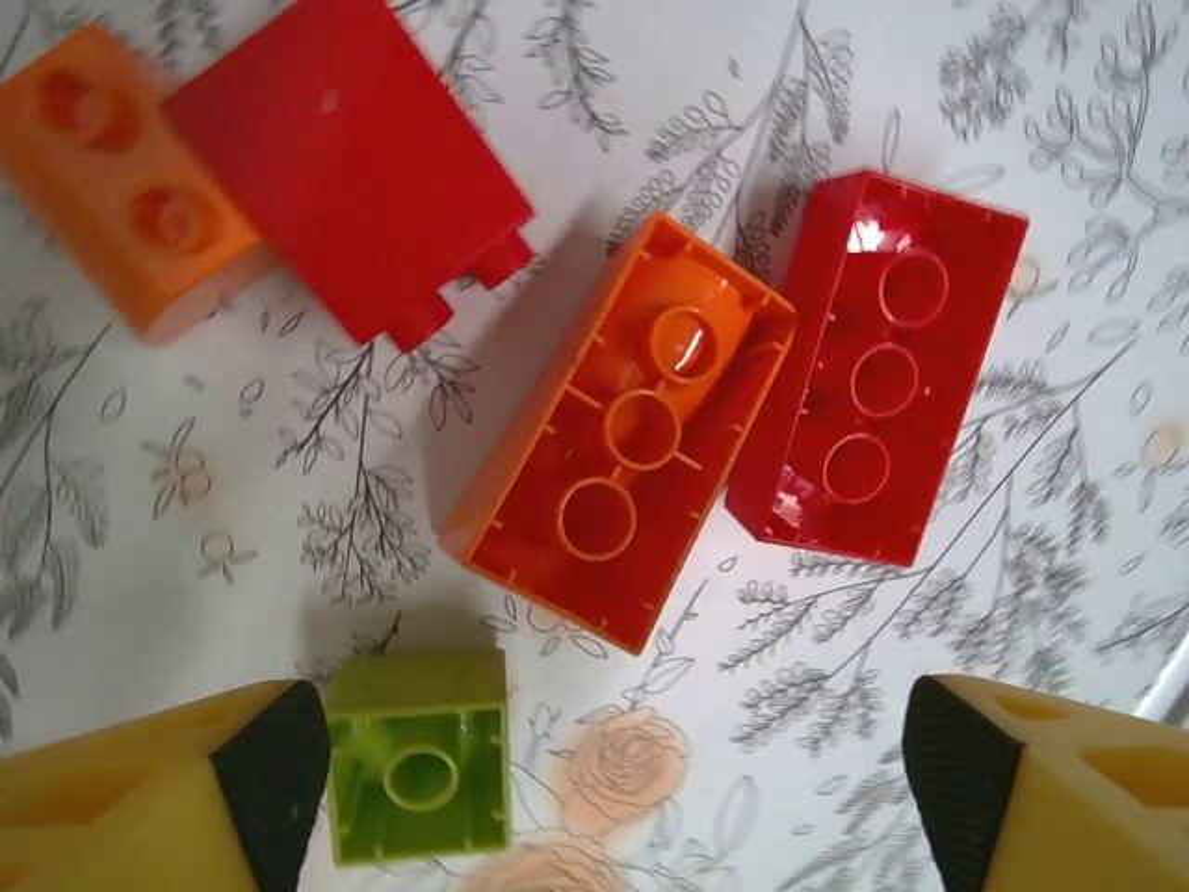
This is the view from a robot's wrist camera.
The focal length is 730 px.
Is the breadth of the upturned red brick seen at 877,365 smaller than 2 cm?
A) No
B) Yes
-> A
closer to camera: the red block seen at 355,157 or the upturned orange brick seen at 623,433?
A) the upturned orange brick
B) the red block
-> B
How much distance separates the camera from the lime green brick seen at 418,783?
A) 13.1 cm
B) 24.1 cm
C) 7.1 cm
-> A
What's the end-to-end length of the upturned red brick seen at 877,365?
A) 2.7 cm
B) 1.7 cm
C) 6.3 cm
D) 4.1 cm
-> C
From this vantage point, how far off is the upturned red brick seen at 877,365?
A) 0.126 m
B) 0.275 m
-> A
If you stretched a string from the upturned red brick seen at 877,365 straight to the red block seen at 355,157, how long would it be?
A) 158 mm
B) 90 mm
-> B
